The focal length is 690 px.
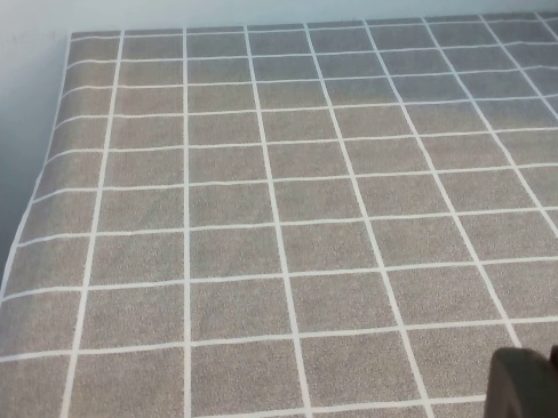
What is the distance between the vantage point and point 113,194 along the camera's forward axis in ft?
1.36

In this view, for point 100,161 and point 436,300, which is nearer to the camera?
point 436,300

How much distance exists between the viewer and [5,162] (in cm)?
64.5

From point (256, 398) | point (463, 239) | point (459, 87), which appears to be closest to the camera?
point (256, 398)

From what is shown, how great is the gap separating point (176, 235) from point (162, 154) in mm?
84

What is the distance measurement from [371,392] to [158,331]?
4.08 inches

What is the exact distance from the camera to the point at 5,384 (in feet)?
1.00

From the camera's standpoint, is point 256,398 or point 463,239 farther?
point 463,239

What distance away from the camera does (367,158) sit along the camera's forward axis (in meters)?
0.44

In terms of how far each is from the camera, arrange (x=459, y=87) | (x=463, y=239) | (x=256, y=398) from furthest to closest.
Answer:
(x=459, y=87)
(x=463, y=239)
(x=256, y=398)

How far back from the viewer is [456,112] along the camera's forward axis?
0.49 m

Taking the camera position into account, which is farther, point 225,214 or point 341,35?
point 341,35

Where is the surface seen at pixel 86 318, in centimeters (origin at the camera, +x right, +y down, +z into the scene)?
(-9.4, 5.3, 33.5)

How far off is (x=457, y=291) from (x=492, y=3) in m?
0.35

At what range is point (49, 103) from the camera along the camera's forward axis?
0.61m

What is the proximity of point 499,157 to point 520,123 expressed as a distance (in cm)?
4.6

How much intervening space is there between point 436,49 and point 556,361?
0.49 metres

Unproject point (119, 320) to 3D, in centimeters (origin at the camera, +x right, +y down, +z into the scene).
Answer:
(-7.7, 5.4, 33.4)

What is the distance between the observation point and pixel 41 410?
0.962 feet

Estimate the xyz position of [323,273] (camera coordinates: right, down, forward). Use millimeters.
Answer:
(23, 34, 360)

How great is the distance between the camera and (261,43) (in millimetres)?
572

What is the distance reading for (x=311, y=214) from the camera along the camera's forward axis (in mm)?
399

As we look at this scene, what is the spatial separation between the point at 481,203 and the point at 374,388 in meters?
0.15
